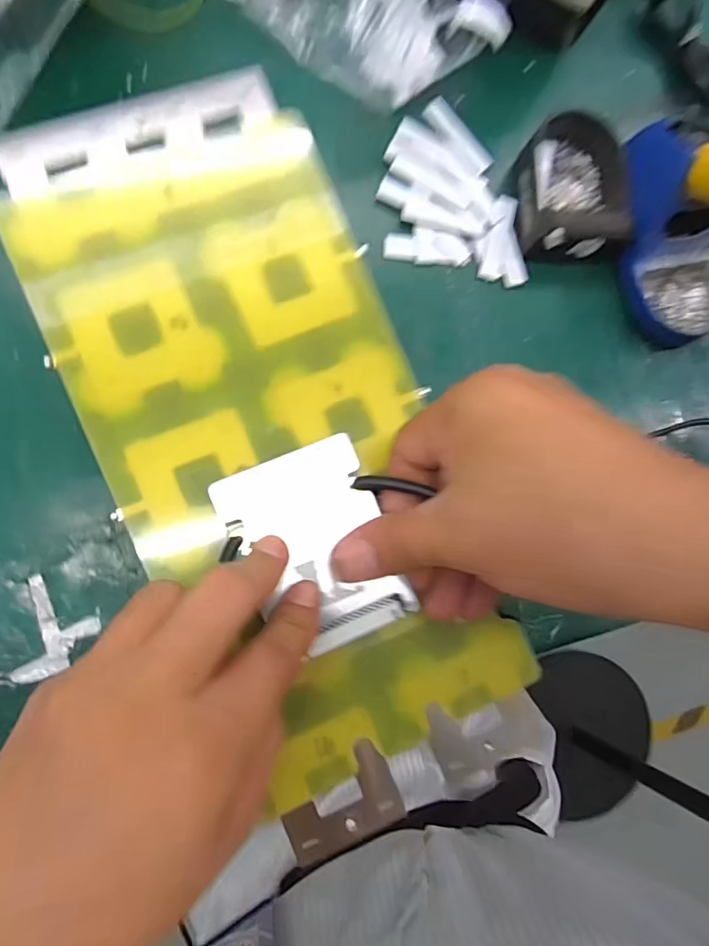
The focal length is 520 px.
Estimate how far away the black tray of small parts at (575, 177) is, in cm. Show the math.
Edges: (568, 110), (568, 262)
True size ≈ 11.4 cm
Apparent size = 262 - 110 = 152 px
Depth = focal length × true size / apparent size = 520 × 11.4 / 152 = 39.0 cm
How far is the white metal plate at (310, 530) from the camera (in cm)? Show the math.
Edges: (275, 457), (354, 640)
True size ≈ 8.2 cm
Apparent size = √((354 - 275)² + (640 - 457)²) = 199 px
Depth = focal length × true size / apparent size = 520 × 8.2 / 199 = 21.4 cm
